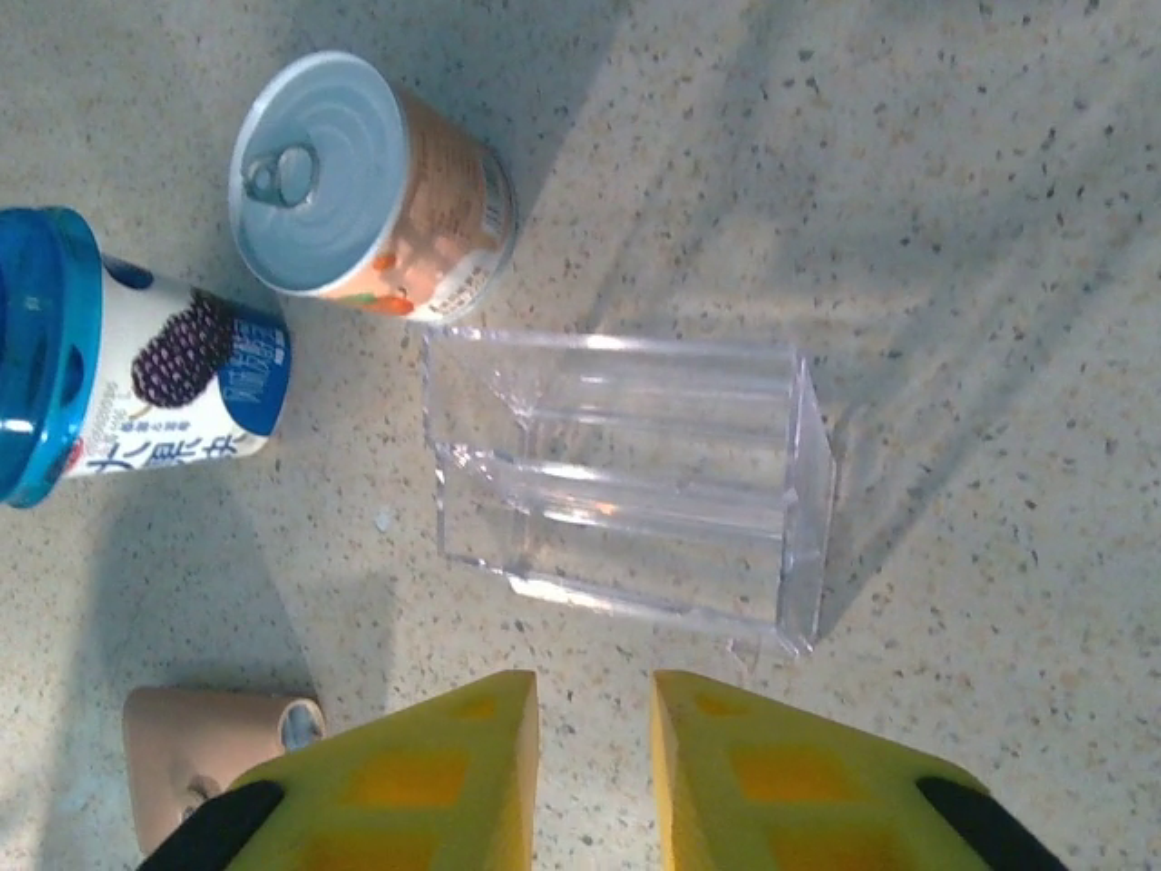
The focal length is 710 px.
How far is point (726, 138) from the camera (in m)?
0.224
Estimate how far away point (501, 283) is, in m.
0.260
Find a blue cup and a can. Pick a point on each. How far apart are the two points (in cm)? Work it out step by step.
Blue cup: pixel (127, 363), depth ≈ 23.6 cm
Can: pixel (363, 182), depth ≈ 21.2 cm
Offset in the image plane ≈ 10.1 cm
Depth offset = 23.6 − 21.2 = 2.4 cm
Total distance = √(offset in the image plane² + depth offset²) = √(10.1² + 2.4²) = 10.4 cm
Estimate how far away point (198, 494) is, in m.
0.332
